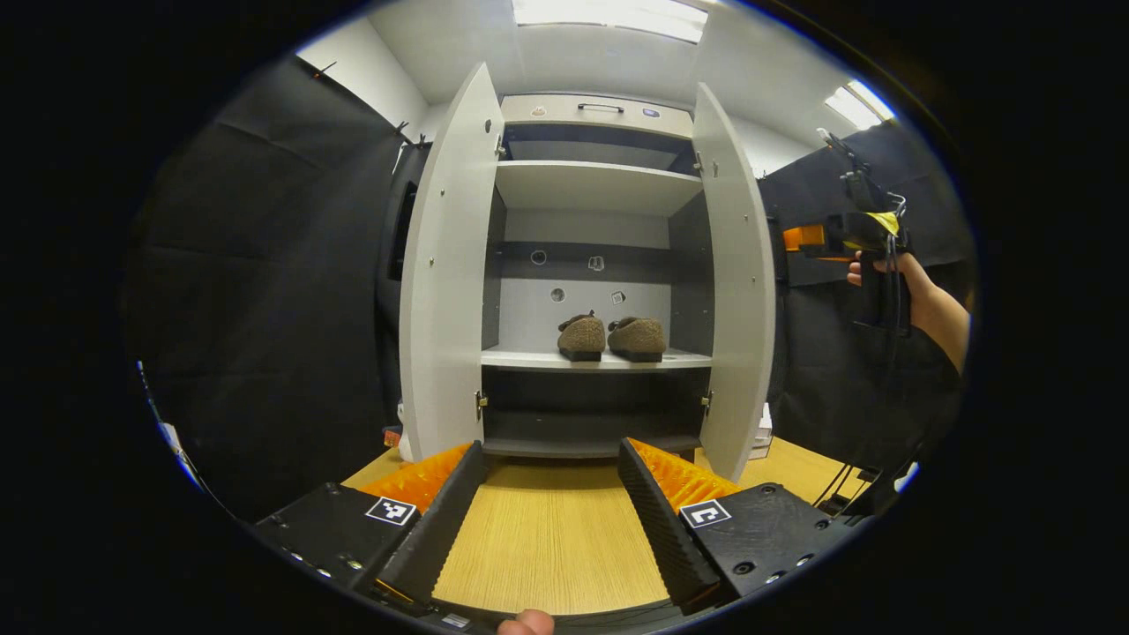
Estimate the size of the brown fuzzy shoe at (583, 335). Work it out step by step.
Physical size ≈ 8.1 cm
Opposite edges: (558, 337), (603, 335)
Apparent size = √((603 − 558)² + (337 − 335)²) = 45 px
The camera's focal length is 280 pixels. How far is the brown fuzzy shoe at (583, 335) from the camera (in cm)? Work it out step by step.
Depth = focal length × physical size / apparent size = 280 × 8.1 / 45 = 50.4 cm
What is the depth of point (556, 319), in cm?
78.6
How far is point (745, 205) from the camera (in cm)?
33.4
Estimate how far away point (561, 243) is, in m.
0.767
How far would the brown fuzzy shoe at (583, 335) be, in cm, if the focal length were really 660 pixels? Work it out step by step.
Depth = focal length × physical size / apparent size = 660 × 8.1 / 45 = 118.8 cm
